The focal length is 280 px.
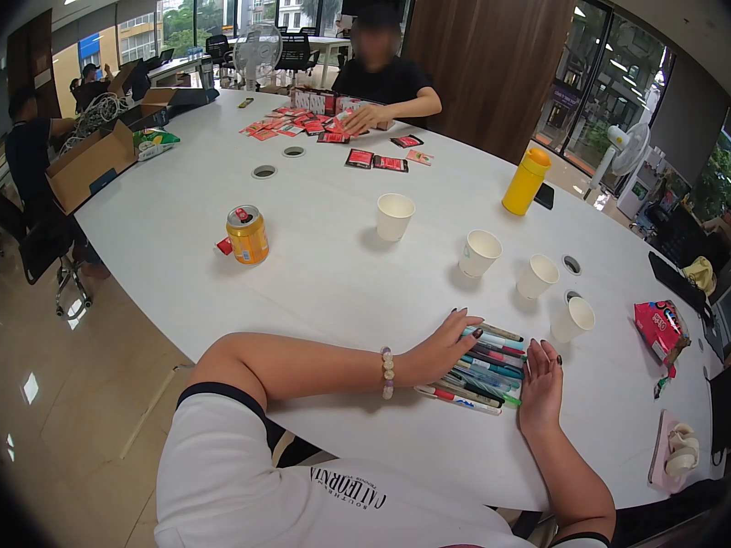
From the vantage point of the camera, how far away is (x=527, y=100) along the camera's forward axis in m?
1.11

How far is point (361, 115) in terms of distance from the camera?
2.267 feet

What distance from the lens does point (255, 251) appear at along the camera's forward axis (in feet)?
1.42

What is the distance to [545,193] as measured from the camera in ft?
2.42

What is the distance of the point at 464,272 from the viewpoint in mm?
503

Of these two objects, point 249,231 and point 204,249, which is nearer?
point 249,231

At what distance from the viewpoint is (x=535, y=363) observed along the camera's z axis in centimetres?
37.1

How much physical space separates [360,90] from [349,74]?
0.12 m

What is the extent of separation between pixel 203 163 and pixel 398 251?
55.7 centimetres

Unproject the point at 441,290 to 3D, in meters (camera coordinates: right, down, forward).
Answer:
(0.133, 0.031, 0.479)

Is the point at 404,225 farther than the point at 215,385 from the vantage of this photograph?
Yes

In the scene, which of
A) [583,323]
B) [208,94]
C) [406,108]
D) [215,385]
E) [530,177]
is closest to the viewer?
[215,385]

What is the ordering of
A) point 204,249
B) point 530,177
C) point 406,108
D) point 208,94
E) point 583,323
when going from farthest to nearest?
1. point 208,94
2. point 406,108
3. point 530,177
4. point 204,249
5. point 583,323

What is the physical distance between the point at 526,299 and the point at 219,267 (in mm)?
569

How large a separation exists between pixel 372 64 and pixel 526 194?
29.75 inches

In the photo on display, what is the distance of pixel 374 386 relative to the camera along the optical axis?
32.1 centimetres

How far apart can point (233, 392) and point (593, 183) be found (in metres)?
1.92

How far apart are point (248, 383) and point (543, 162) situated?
716mm

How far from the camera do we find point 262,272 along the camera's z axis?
454 millimetres

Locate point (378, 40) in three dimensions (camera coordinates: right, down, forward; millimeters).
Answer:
(42, -835, 748)

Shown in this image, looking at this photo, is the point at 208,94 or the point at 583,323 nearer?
the point at 583,323

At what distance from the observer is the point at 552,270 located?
0.44 metres

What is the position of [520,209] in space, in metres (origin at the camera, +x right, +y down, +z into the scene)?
(0.402, -0.162, 0.636)
